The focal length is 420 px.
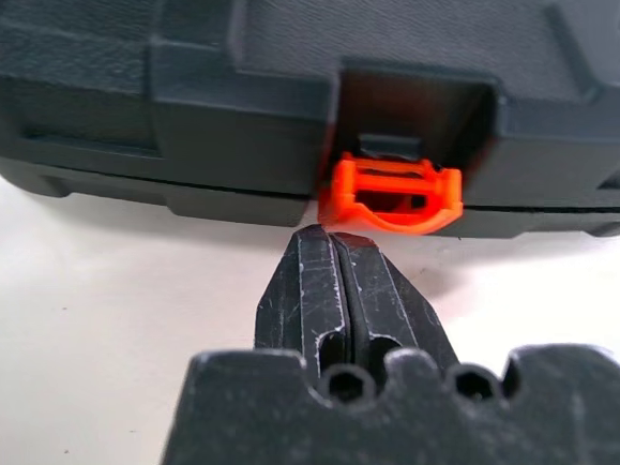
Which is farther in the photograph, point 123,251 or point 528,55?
point 123,251

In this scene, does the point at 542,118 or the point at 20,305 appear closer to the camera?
the point at 542,118

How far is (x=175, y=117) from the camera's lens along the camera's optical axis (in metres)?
0.080

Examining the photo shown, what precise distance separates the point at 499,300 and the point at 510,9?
0.279 feet

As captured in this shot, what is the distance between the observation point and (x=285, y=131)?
0.275 ft

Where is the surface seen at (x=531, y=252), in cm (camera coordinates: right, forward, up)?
(7.6, 14.6, -0.7)

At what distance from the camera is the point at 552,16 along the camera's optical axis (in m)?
0.093

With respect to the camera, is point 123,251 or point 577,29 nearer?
point 577,29

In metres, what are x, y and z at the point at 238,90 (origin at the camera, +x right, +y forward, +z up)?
(-0.013, 0.079, 0.027)

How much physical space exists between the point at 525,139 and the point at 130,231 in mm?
109

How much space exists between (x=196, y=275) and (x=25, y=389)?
0.053m

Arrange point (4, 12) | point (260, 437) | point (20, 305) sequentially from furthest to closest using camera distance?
point (20, 305)
point (4, 12)
point (260, 437)

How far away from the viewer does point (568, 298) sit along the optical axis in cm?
14.1

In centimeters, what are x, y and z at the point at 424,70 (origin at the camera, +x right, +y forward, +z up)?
(2.3, 8.3, 3.2)

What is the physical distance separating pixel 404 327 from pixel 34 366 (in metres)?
0.103

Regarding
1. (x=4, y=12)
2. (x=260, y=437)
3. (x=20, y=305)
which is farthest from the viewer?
(x=20, y=305)

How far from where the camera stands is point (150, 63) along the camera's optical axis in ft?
0.256

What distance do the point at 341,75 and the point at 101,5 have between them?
0.050 meters

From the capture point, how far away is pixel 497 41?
0.089 m

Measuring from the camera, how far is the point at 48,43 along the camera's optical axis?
7.8 centimetres

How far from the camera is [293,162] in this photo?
9.3 cm

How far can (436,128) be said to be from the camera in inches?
3.70

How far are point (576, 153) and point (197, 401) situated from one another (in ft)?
0.294
